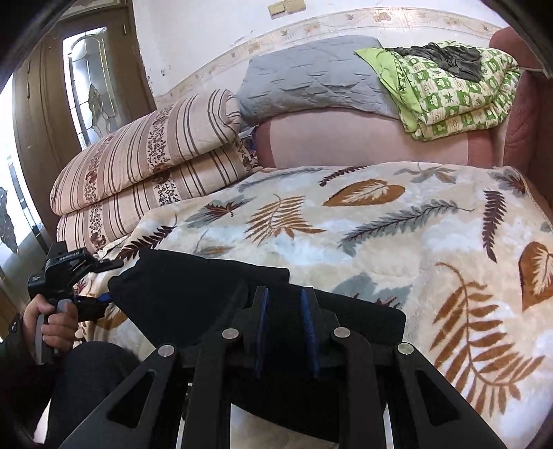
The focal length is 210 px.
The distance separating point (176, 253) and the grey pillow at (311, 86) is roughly twenty-two inches.
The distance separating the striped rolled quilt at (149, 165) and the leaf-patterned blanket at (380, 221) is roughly twenty-one inches.
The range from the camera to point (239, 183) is twenty-two inches.
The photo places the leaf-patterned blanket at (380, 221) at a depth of twelve inches.
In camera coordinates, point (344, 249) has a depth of eleven inches.
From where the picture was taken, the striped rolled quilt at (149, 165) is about eighteen inches away.
